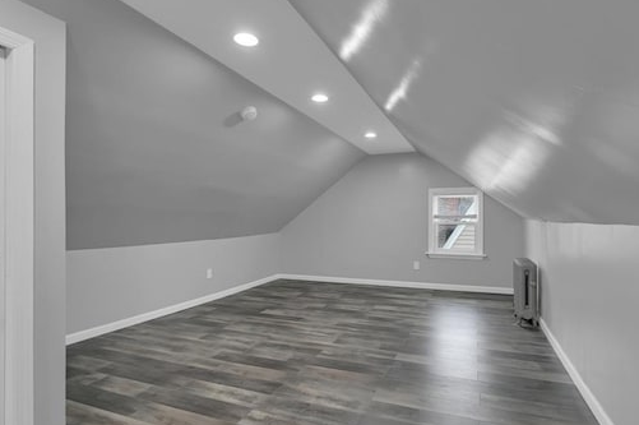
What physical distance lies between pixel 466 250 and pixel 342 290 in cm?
205

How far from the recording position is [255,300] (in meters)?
5.01

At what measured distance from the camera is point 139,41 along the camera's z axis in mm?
2189

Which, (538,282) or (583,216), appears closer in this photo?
(583,216)

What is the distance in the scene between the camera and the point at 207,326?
12.7 ft

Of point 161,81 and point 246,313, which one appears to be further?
point 246,313

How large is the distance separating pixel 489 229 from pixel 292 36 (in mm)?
4329

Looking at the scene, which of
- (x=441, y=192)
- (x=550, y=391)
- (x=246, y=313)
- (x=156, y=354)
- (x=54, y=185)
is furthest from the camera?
(x=441, y=192)

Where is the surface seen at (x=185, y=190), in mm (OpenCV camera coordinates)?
(-1365, -218, 3855)

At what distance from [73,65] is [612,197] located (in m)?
2.69

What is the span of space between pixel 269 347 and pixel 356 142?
2.94 meters

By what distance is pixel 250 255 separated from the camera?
232 inches

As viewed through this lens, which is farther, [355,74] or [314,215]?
[314,215]

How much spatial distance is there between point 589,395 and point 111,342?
3.78 meters

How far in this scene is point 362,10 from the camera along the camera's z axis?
1160 millimetres

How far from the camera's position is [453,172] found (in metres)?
5.52

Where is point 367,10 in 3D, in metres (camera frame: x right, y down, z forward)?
(0.15, -0.62, 1.12)

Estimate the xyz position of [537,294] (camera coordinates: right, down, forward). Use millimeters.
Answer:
(2383, 891, 3701)

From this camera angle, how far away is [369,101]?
10.6 ft

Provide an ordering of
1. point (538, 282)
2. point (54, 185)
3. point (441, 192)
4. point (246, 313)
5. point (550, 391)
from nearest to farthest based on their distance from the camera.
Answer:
1. point (54, 185)
2. point (550, 391)
3. point (538, 282)
4. point (246, 313)
5. point (441, 192)

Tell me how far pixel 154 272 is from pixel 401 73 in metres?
3.71

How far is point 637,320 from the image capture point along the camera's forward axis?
1.46 meters

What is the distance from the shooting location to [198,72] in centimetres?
261
